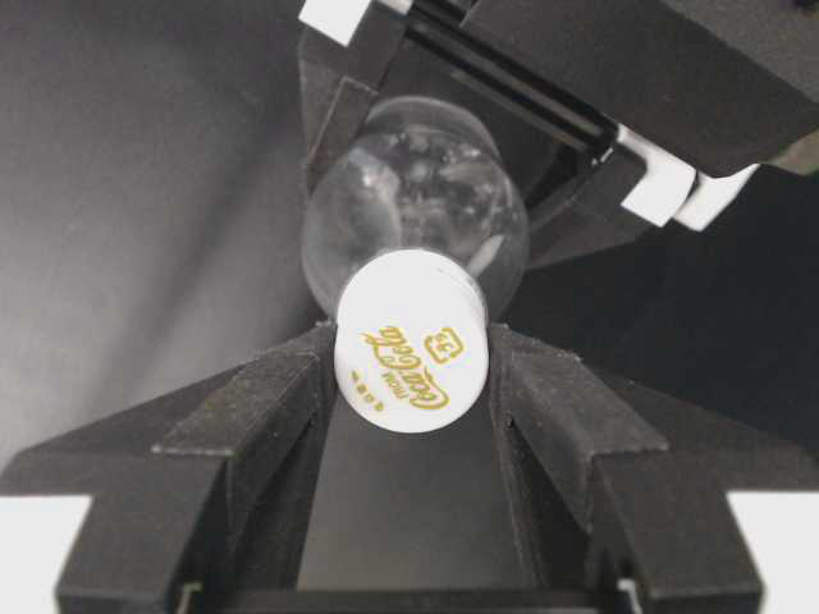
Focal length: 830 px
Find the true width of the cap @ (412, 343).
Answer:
Maybe 2.7 cm.
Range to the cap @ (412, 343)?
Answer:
It's about 14.9 cm away.
